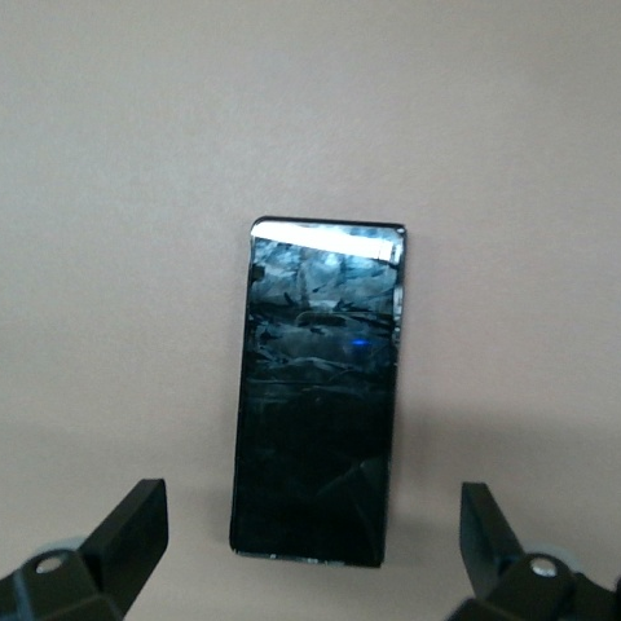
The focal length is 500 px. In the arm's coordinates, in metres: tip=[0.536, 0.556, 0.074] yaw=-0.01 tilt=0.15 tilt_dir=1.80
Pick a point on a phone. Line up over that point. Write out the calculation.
Phone: pixel (318, 413)
Going straight down, the gripper lands at: (330, 449)
Error right in the image ≈ -0.005 m
Error up in the image ≈ 0.016 m
Image right, in the arm's axes = (cos(yaw), sin(yaw)) = (cos(-0.01), sin(-0.01)) = (1.000, -0.010)
Image up, in the arm's axes = (-sin(yaw), cos(yaw)) = (0.010, 1.000)
Move = error right × image right + error up × image up = -0.005 × (1.000, -0.010) + 0.016 × (0.010, 1.000) = (-0.005, 0.016) m
Target = tip + move = (0.536, 0.556) + (-0.005, 0.016) = (0.531, 0.572) m
Distance to move = √((-0.005)² + 0.016²) = 0.017 m
Already lined up (within 0.02 m)? 0.017 < 0.02, so yes
